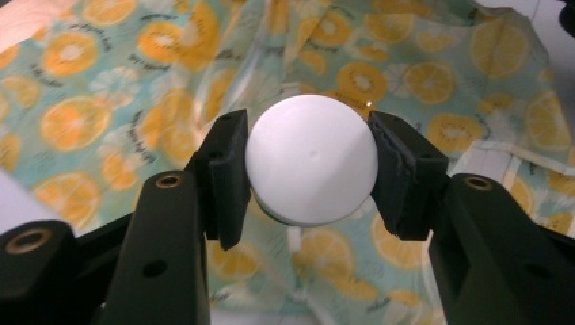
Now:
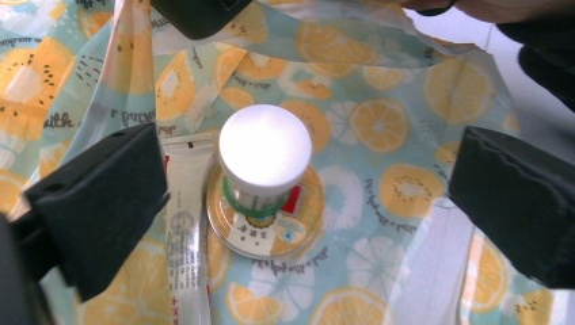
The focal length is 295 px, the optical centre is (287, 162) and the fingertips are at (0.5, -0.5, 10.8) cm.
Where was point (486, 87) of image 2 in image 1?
[523, 45]
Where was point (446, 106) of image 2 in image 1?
[488, 64]
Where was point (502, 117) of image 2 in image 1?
[537, 70]
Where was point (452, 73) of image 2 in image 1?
[493, 34]
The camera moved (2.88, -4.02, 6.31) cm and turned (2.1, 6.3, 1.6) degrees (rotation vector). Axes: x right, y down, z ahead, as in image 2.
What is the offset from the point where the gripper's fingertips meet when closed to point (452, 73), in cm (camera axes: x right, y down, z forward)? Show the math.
In image 1: (493, 34)
Lens distortion: small, but the parallax is too slight for a reliable depth
Depth by eye ≈ 20.1 cm
Right of the camera = (x - centre x) · depth / focal length = (452 - 287) · 20.1 / 295 = 11.2 cm
Down from the camera = (y - centre y) · depth / focal length = (73 - 162) · 20.1 / 295 = -6.1 cm
From the fingertips = (right, down, depth) - fingertips = (11.2, -6.1, 20.1) - (0.5, -0.5, 10.8) = (10.7, -5.6, 9.3) cm
Between the fingers? no
